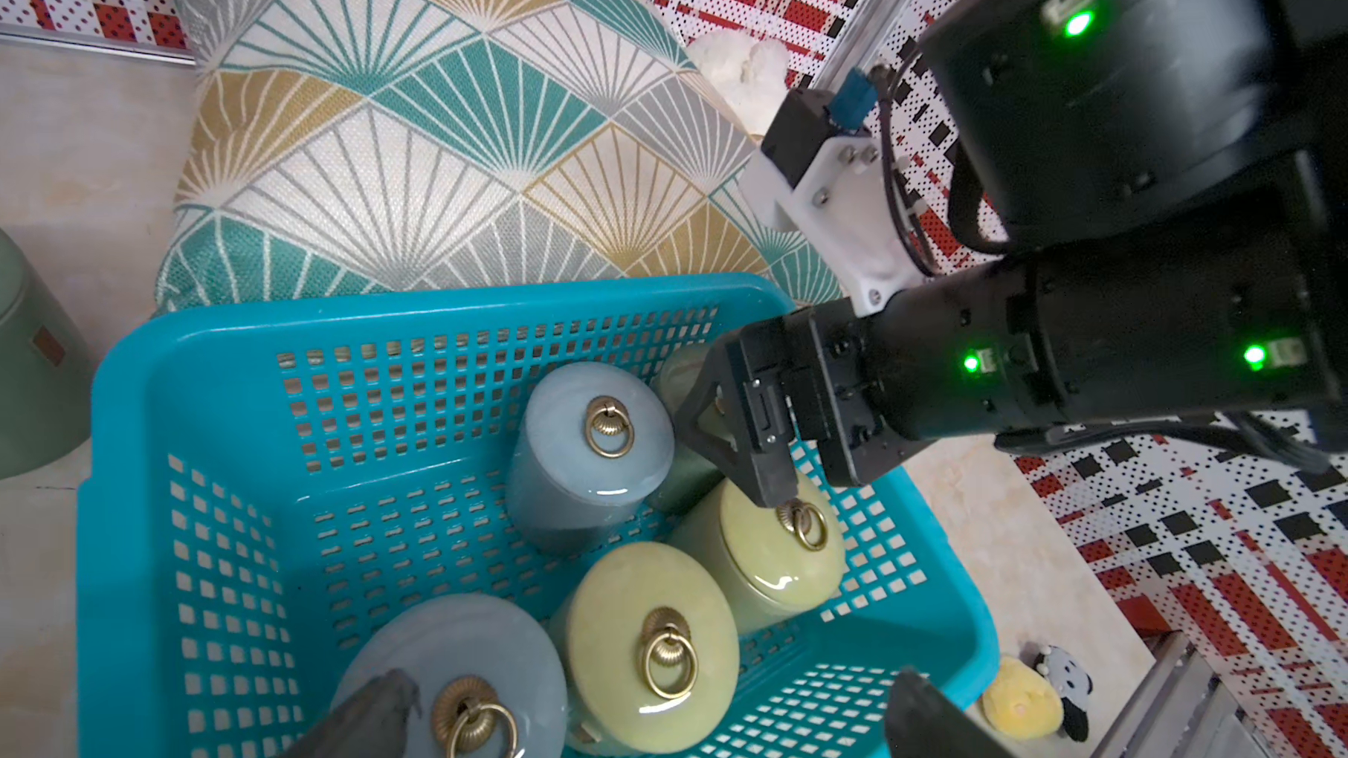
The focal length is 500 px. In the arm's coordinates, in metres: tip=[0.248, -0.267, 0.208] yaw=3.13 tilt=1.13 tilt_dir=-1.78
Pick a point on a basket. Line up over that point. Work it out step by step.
Basket: at (423, 305)
Going straight down, the gripper lands at: (524, 745)
Error right in the picture ≈ -0.073 m
Error up in the picture ≈ 0.160 m
Picture right, in the arm's axes = (cos(yaw), sin(yaw)) = (cos(3.13), sin(3.13)) = (-1.000, 0.012)
Picture up, in the arm's axes = (-sin(yaw), cos(yaw)) = (-0.012, -1.000)
Move = error right × picture right + error up × picture up = -0.073 × (-1.000, 0.012) + 0.160 × (-0.012, -1.000) = (0.071, -0.161) m
Target = tip + move = (0.248, -0.267) + (0.071, -0.161) = (0.319, -0.428) m
Length of the move = √(0.071² + (-0.161)²) = 0.176 m
Lined up already (within 0.02 m)? 0.176 ≥ 0.02, so no
